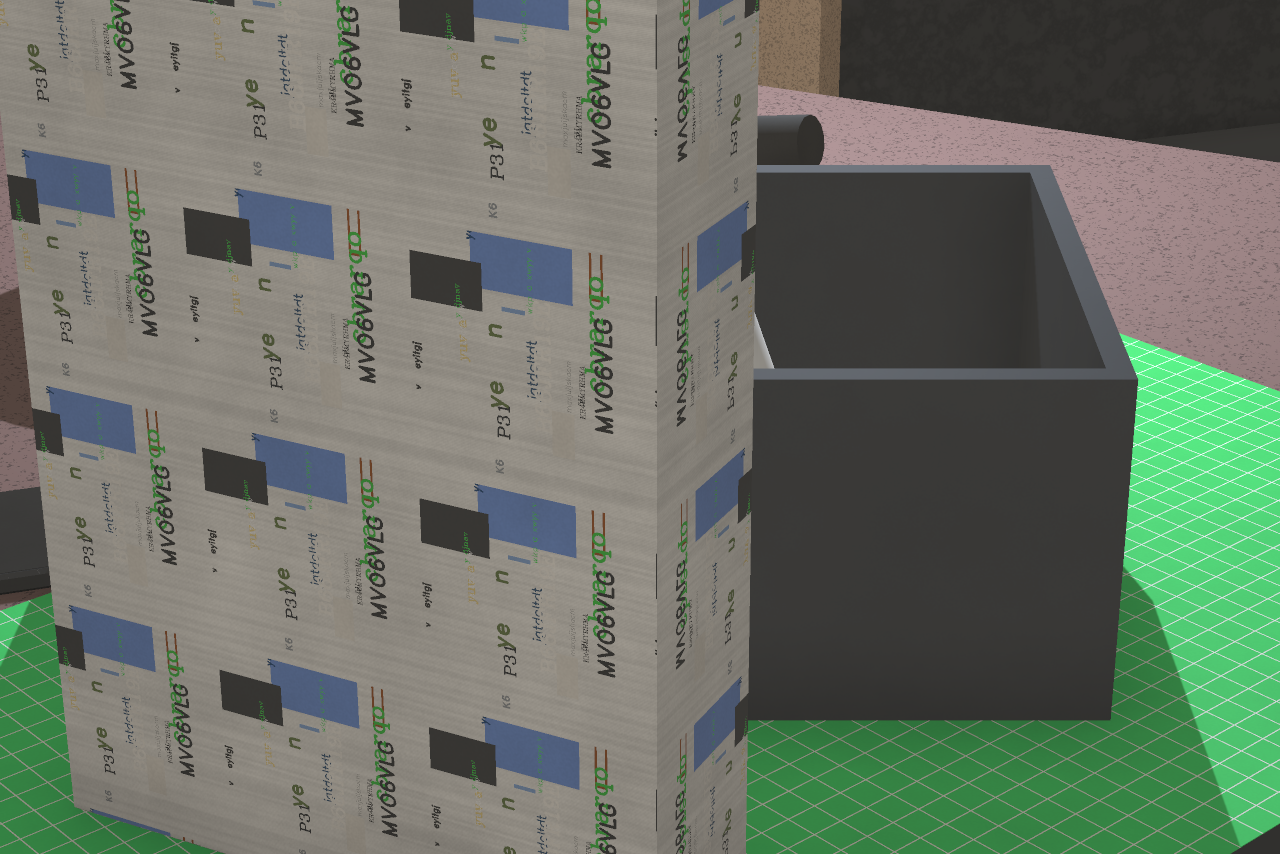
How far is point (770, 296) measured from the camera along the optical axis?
3.306 feet

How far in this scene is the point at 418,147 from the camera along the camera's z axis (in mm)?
664

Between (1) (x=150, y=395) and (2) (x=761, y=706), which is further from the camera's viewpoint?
(2) (x=761, y=706)

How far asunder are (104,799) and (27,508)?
0.21 meters

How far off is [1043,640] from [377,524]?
0.24 metres

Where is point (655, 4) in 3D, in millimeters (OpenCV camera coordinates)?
(4, -98, 618)

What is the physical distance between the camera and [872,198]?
39.02 inches

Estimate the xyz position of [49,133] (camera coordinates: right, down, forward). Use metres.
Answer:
(-0.159, -0.079, 0.719)

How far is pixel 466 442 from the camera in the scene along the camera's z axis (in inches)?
27.26

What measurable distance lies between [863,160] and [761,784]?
0.60 meters

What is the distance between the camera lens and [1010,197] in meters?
0.99

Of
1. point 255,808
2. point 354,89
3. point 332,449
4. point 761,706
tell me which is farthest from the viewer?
point 761,706

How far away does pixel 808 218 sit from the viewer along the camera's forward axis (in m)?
0.99

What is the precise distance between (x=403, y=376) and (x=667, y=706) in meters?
0.11

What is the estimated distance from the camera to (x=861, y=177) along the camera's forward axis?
0.99 metres

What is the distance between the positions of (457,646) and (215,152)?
146 mm

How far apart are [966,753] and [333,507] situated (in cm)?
23.7

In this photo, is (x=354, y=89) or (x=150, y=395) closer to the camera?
(x=354, y=89)

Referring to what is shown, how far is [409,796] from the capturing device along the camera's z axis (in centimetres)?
74.9

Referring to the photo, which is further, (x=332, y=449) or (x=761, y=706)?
(x=761, y=706)

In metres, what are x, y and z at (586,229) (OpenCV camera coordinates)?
(-0.013, -0.048, 0.650)

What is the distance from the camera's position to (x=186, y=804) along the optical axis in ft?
2.60

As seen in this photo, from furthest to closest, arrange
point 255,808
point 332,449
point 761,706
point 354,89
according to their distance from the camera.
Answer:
point 761,706 > point 255,808 > point 332,449 > point 354,89
